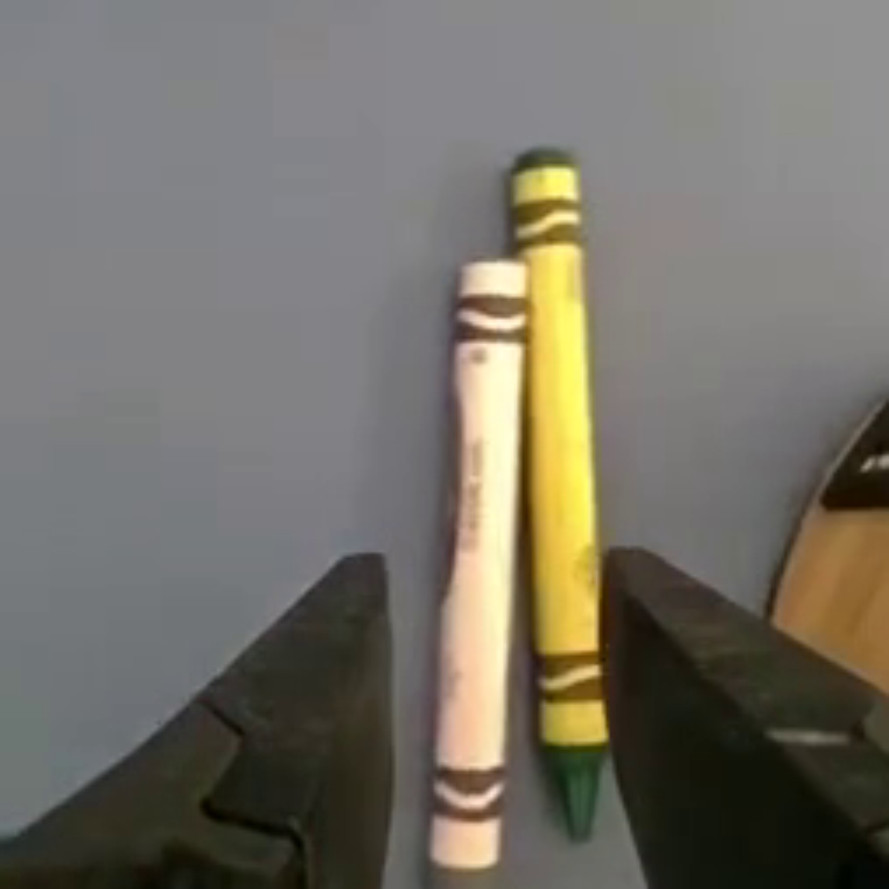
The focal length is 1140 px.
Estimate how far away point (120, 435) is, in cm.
13.6
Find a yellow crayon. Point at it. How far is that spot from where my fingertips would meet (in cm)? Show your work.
Where the fingertips would meet: at (495, 625), depth ≈ 10.9 cm
Yellow crayon: at (544, 180), depth ≈ 15.3 cm
Forward = object depth − fingertip depth = 15.3 − 10.9 = 4.4 cm
Right of the fingertips ≈ 1.1 cm
Down from the fingertips ≈ -5.2 cm
Straight-line distance = √(forward² + right² + down²) = √(4.4² + 1.1² + (-5.2)²) = 6.9 cm
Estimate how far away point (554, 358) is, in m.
0.151
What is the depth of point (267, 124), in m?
0.147
